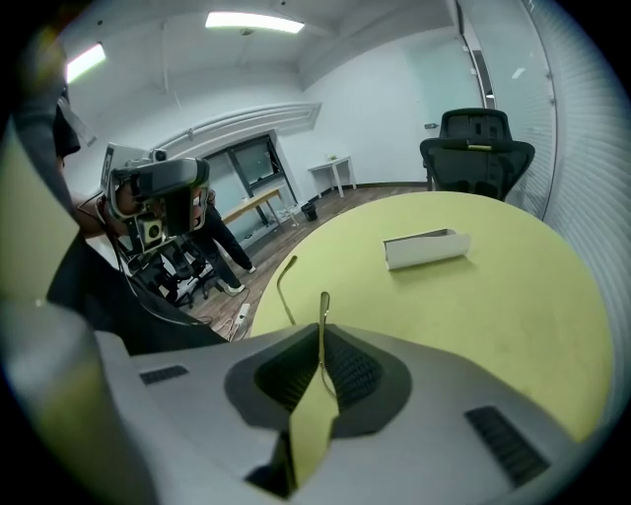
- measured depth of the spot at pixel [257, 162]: 2.6 m
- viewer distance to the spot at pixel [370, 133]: 2.2 m
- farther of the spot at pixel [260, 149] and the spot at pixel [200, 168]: the spot at pixel [260, 149]
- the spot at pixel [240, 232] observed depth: 2.6 m
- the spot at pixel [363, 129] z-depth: 2.2 m
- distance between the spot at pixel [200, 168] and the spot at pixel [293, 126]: 3.5 m
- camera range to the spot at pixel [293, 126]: 2.5 m
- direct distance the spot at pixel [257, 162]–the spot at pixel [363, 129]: 2.1 m
